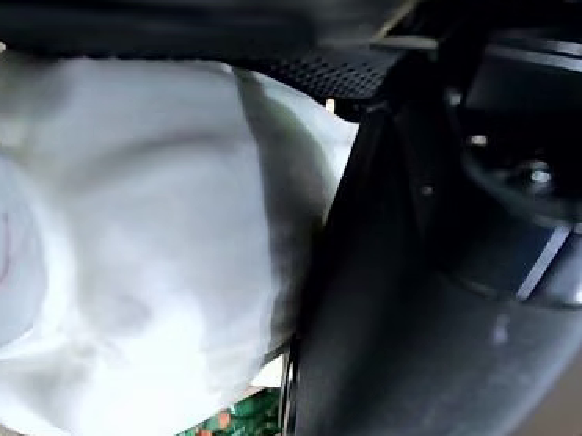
- How far does pixel (408, 396) lie from the point of view of this shot? Reply in plain English.
- I'd say 6.1cm.
- depth from camera for pixel (400, 232)
Reply in plain English.
- Looks like 5.3cm.
- How far do you reckon pixel (408, 396) is from pixel (509, 319)? Reply in plain English.
- roughly 1.7cm
- In this picture, how far from the camera is pixel (87, 209)? Reply in plain English.
- Close to 6.4cm.
- Is pixel (292, 317) out past 10cm from the camera?
- no
- How much is the distance from pixel (400, 232) to pixel (422, 195)? Reply in plain English.
- roughly 0.5cm
- What's the distance from my viewpoint to pixel (422, 195)? Reply in plain English.
- About 5.1cm.
- what depth is pixel (204, 173) at
Reply in plain English.
- Around 6.7cm.
